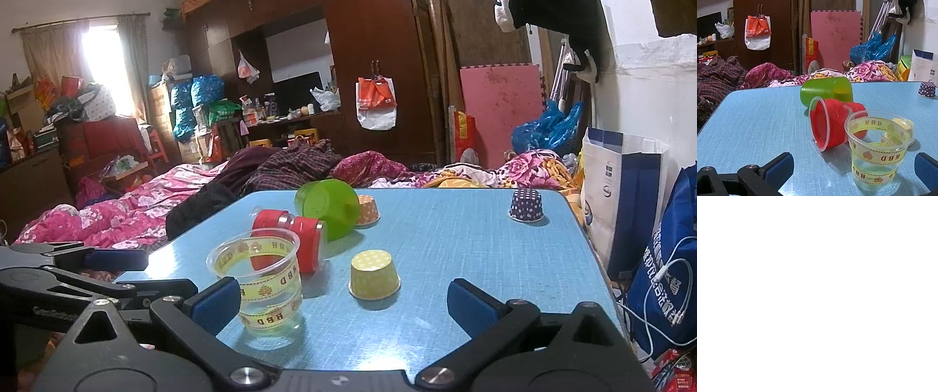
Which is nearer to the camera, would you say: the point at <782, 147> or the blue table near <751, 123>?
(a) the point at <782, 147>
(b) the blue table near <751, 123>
(a) the point at <782, 147>
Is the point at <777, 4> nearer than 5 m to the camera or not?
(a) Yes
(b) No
(a) Yes
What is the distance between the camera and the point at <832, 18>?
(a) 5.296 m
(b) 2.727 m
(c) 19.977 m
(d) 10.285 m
(b) 2.727 m
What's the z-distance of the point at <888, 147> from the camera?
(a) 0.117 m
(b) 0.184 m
(b) 0.184 m
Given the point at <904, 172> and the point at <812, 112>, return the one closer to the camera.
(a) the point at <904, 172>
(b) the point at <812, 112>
(a) the point at <904, 172>
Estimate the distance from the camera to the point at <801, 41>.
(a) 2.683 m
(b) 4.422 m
(a) 2.683 m
